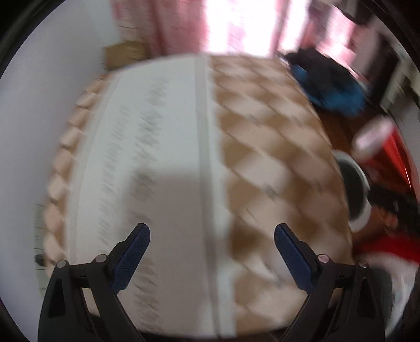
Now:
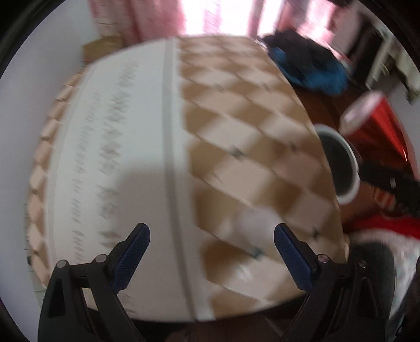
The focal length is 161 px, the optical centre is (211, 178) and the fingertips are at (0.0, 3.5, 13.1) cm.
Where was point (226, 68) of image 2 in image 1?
[259, 96]
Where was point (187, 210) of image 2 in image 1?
[221, 242]
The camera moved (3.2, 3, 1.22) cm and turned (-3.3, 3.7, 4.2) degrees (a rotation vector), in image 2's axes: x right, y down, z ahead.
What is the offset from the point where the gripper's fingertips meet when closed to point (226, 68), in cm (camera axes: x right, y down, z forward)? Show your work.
Same point in image 1: (259, 96)
Lens distortion: too large to triangulate
Estimated depth: about 24.0 cm
Right of the camera: about 2.8 cm
Down from the camera: about -19.7 cm
Offset = (right, down, depth) - fingertips = (2.8, -19.7, 24.0) - (0.0, 3.5, 13.1) = (2.8, -23.2, 10.9) cm
Between the fingers? no
